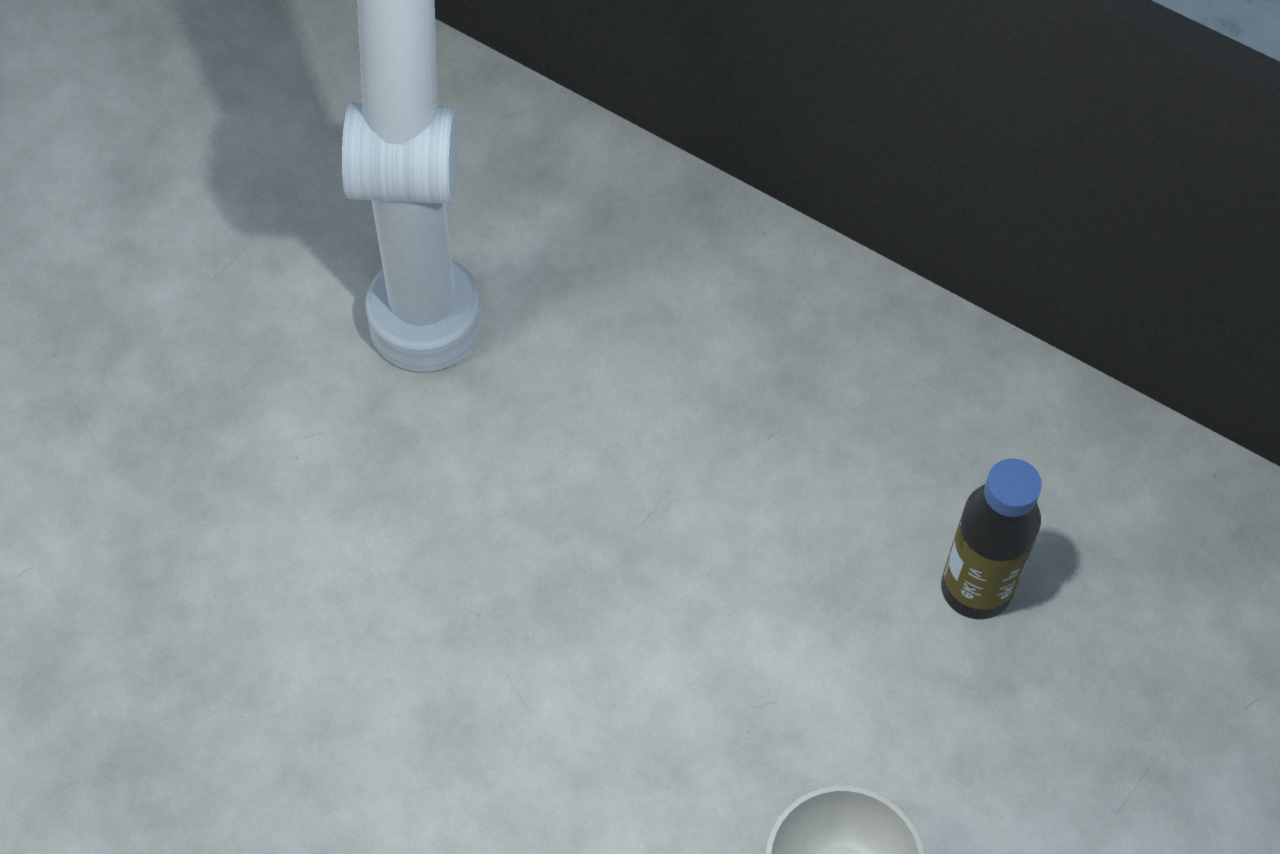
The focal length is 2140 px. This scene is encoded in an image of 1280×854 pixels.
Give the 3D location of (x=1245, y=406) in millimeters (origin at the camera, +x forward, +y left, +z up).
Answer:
(1320, -374, 13)

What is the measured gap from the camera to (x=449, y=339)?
4.418 ft

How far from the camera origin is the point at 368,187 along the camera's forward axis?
1208 mm

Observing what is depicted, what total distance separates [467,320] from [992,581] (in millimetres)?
368

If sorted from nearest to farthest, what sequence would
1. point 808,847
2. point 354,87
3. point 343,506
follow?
point 808,847 → point 343,506 → point 354,87

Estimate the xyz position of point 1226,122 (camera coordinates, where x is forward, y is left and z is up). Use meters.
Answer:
(1.136, -0.312, 0.162)

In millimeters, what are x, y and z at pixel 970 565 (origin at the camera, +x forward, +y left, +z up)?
(1240, -192, -80)

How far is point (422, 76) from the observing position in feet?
3.866

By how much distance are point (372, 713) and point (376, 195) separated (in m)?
0.304

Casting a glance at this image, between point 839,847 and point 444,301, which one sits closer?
point 839,847

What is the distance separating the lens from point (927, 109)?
127.3 centimetres

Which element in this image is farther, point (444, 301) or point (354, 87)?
point (354, 87)

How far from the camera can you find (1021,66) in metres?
1.195

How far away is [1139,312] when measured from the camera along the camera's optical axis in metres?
1.308

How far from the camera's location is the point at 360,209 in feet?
4.701

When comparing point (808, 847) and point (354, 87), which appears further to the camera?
point (354, 87)

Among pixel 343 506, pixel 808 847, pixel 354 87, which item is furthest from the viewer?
pixel 354 87

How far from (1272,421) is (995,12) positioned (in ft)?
1.079

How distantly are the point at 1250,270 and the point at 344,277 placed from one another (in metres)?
0.574

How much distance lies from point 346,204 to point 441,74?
125 mm

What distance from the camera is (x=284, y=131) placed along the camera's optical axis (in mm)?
1463

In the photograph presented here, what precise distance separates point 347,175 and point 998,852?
0.534 m

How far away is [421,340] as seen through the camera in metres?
1.343
